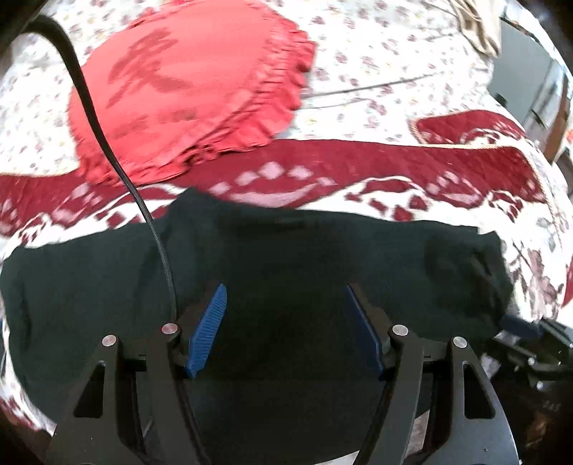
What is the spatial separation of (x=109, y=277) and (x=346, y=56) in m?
0.494

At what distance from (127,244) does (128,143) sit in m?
0.153

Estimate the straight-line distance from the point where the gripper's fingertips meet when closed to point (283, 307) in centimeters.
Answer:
1.3

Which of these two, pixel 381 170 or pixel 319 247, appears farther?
pixel 381 170

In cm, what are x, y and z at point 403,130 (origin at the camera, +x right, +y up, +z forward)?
(25.3, 22.1, 38.1)

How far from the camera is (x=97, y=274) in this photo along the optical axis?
0.421ft

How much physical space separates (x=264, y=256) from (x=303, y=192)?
0.083 meters

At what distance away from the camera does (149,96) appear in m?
0.192

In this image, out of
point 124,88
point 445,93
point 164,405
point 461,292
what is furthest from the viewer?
point 445,93

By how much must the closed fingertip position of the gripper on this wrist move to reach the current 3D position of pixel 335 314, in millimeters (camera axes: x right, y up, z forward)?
(34, -18, 5)

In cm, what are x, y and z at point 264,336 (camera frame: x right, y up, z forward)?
(-1.2, -6.3, 12.6)

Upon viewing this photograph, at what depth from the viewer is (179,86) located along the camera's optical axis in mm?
199

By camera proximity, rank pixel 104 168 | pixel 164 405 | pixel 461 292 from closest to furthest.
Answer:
pixel 164 405 → pixel 461 292 → pixel 104 168

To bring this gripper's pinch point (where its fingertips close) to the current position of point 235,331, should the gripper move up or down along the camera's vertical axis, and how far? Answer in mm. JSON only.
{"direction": "down", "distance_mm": 26}

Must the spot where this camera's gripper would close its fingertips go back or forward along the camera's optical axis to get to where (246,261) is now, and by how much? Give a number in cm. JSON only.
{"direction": "forward", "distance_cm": 2.1}

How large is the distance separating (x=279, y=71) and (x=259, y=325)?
30.2cm

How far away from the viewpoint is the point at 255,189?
0.213 metres

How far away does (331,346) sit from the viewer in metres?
0.124

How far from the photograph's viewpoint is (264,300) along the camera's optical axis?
0.138 metres

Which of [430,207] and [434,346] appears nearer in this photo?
[434,346]

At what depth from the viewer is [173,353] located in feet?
0.204

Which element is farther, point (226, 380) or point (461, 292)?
point (461, 292)

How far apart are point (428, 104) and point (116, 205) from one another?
0.630m

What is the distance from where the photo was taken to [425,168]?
0.858 feet

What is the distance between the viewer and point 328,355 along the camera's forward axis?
121 millimetres

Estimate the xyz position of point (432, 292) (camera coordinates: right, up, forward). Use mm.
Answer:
(121, -47, 146)

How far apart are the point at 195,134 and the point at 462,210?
35.1cm
